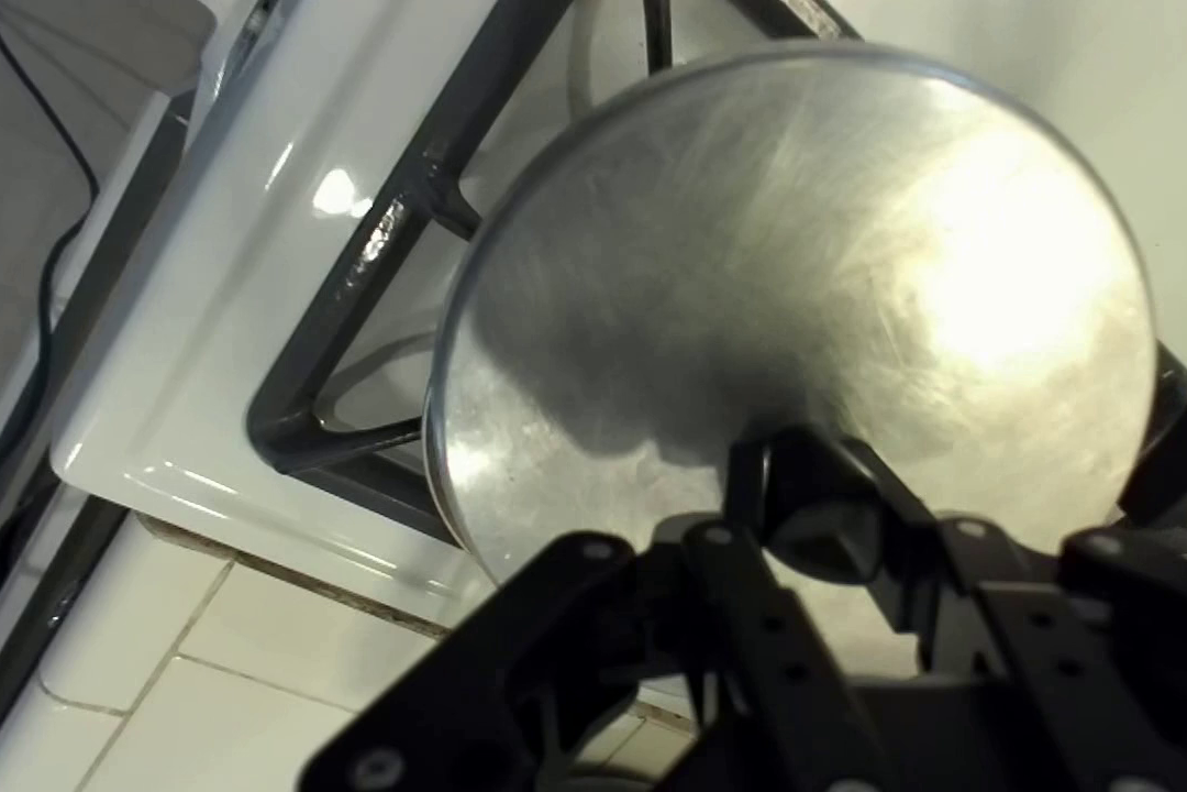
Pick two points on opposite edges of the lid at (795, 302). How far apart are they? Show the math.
Real size ≈ 14.1 cm
Edges: (444, 322), (1143, 283)
Size in the image = √((1143 - 444)² + (322 - 283)²) = 700 px
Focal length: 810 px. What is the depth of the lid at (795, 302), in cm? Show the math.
Depth = focal length × real size / size in the image = 810 × 14.1 / 700 = 16.3 cm
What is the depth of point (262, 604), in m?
0.353
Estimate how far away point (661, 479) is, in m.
0.174
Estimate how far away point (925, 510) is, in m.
0.139
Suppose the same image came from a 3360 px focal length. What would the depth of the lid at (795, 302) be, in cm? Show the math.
Depth = focal length × real size / size in the image = 3360 × 14.1 / 700 = 67.7 cm
